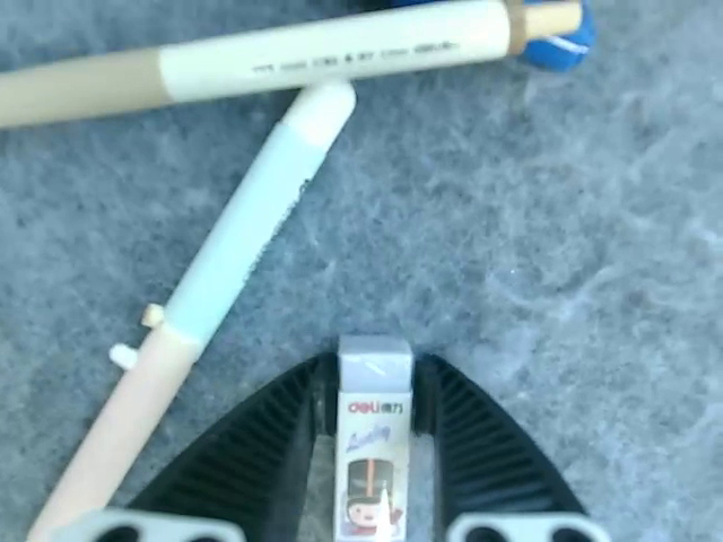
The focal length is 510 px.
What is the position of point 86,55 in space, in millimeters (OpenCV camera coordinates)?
(-65, -48, 114)

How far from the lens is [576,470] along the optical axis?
13.1cm

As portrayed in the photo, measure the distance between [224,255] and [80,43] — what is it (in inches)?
2.25

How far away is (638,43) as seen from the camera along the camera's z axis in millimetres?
115

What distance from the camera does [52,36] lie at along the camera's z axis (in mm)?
112

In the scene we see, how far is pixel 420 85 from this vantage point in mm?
116

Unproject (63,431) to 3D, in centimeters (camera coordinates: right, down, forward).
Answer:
(-7.8, 4.0, 12.7)

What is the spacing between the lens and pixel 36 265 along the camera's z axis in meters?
0.121

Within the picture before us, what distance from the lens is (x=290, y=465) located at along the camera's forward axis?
9.6 cm

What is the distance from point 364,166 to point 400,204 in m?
0.012

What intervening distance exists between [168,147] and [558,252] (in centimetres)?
9.4

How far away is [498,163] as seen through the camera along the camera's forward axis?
119mm

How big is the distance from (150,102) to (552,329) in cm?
10.4

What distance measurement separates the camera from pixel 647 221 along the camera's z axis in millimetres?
121

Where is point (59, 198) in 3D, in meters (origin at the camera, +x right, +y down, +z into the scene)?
(-0.074, -0.017, 0.118)

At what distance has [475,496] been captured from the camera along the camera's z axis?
8.2 centimetres

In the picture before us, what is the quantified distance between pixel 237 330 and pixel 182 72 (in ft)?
0.193

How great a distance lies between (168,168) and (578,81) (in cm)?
9.6
